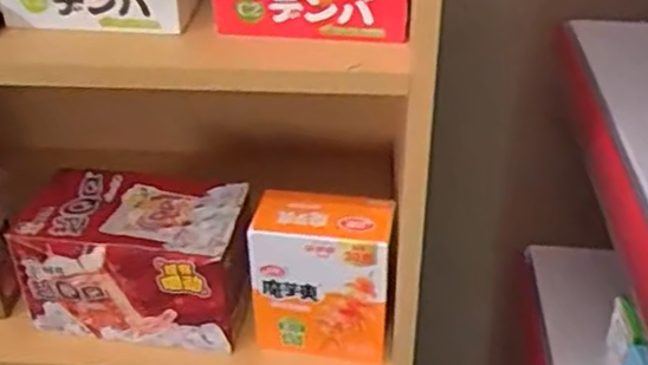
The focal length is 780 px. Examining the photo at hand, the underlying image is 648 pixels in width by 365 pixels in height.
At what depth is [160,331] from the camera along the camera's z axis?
75.2cm

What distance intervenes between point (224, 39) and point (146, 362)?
337mm

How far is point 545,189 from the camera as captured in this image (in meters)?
1.21

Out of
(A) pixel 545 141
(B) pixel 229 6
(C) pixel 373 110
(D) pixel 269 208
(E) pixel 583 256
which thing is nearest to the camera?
(B) pixel 229 6

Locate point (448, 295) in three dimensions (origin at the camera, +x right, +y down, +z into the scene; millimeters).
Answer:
(211, 192, 1329)

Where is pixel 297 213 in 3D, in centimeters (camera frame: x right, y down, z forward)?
(-2.4, 2.7, 69.0)

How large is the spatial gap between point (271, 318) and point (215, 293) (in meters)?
0.06

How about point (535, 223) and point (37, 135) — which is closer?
point (37, 135)

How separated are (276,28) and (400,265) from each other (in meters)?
0.22

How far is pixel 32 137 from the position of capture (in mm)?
1031

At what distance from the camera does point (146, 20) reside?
604mm

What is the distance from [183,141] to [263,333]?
366 mm

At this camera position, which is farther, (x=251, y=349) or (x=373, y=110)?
(x=373, y=110)

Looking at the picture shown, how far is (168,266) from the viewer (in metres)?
0.69

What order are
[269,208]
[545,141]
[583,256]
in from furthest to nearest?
1. [545,141]
2. [583,256]
3. [269,208]

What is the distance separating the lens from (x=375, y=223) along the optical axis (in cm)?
66.3

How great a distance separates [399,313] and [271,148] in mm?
386

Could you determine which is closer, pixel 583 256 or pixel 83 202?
pixel 83 202

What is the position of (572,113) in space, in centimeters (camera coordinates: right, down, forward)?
(35.3, -9.7, 111.4)

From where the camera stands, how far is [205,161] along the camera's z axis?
1055 mm

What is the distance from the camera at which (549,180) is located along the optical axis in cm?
119.7

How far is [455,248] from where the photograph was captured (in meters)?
1.32

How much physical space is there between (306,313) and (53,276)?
24.1cm
